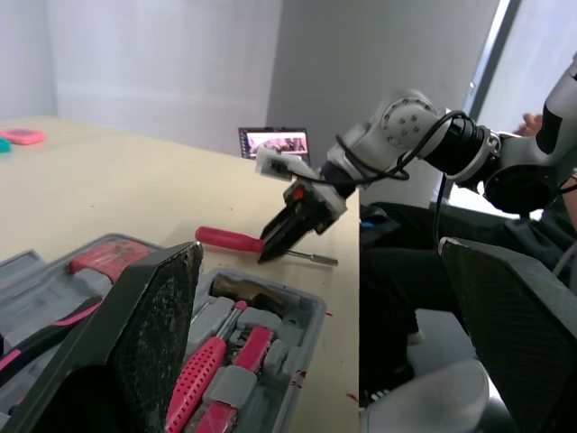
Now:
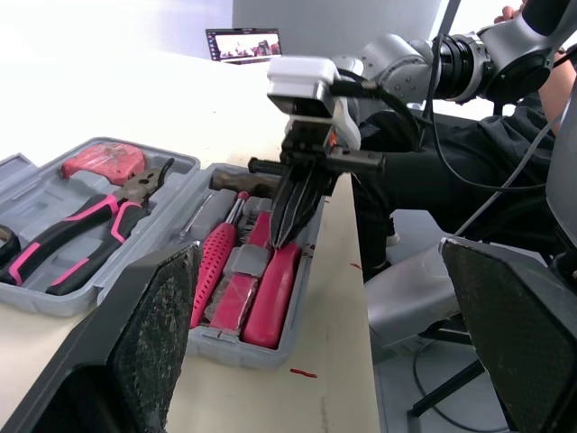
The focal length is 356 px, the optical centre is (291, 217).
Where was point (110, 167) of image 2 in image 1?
[115, 266]
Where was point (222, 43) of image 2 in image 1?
[253, 140]
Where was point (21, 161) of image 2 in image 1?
[31, 257]
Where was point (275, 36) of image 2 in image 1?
[303, 134]
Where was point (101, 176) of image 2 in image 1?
[104, 275]
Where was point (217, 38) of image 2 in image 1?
[249, 135]
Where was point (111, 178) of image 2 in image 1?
[113, 278]
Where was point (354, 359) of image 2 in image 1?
out of view
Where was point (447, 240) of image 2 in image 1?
on the gripper
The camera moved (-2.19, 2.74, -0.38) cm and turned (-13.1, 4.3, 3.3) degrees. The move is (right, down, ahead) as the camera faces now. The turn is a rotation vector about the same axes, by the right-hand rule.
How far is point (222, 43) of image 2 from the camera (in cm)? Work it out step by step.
Same point in image 1: (253, 140)
Lens distortion: small
Without the rotation = (253, 140) rotated by (13.1, -4.3, -3.3) degrees = (214, 51)
Parallax in x = 214 - 222 = -8 px, too small to triangulate
Depth by eye ≈ 98.8 cm
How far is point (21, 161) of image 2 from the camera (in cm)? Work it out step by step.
Same point in image 1: (31, 257)
Lens distortion: too large to triangulate
Depth by eye ≈ 29.3 cm
